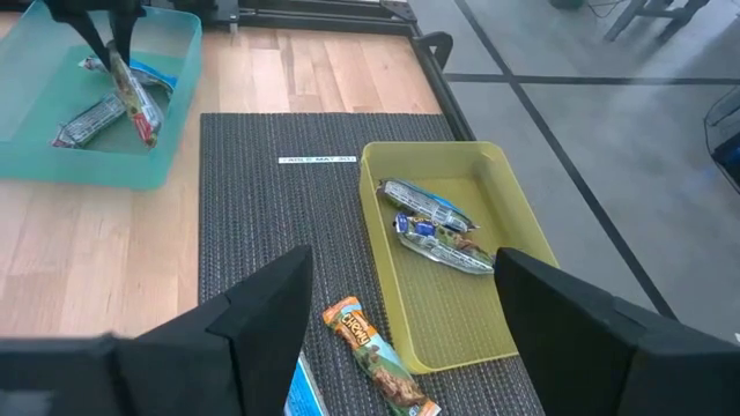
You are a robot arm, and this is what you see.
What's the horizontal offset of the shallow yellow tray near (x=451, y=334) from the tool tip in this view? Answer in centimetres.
Just about 7.6 centimetres to the right.
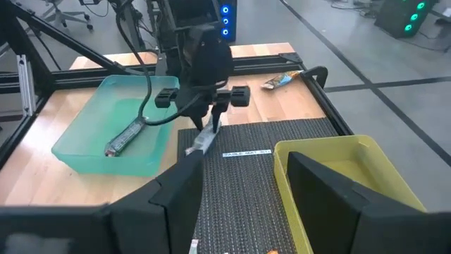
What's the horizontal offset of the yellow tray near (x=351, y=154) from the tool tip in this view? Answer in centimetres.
Just about 23.7 centimetres to the right.
